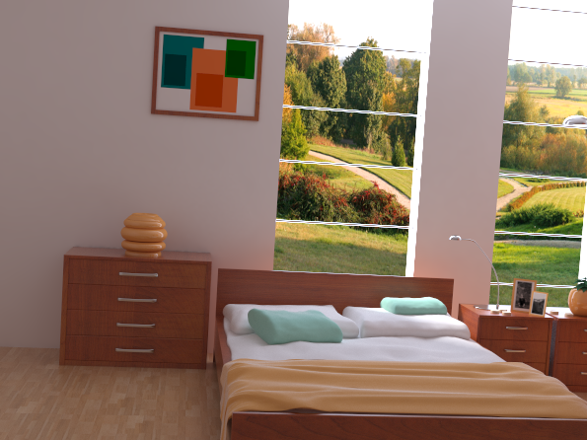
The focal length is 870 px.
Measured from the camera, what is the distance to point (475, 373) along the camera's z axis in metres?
3.82

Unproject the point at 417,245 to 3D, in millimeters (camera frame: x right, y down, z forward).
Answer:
(785, 159, 5508)

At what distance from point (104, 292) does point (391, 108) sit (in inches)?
138

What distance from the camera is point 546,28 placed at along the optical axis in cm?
738

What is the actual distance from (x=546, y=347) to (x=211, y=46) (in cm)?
263

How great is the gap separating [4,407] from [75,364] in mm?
852

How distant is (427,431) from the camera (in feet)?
10.8

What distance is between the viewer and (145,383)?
463 cm

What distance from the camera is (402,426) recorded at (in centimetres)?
327

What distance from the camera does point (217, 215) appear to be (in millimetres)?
5343

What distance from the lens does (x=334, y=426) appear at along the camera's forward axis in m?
3.23

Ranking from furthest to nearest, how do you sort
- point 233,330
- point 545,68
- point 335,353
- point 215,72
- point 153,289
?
point 545,68, point 215,72, point 153,289, point 233,330, point 335,353

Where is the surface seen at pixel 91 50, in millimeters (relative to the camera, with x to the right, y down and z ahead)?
(-1190, -995, 5179)

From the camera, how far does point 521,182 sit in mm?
7494

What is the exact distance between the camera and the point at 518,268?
24.7 feet

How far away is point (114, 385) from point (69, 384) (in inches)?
9.0

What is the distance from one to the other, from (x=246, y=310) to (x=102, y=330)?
0.86m

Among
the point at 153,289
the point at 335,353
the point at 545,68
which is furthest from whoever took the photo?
the point at 545,68

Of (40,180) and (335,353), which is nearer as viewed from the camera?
(335,353)

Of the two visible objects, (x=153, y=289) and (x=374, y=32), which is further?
(x=374, y=32)

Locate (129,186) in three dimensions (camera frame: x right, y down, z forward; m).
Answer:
(-0.98, -0.20, 5.26)

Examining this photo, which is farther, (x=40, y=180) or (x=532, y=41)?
(x=532, y=41)

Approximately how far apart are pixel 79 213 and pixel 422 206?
2104 millimetres
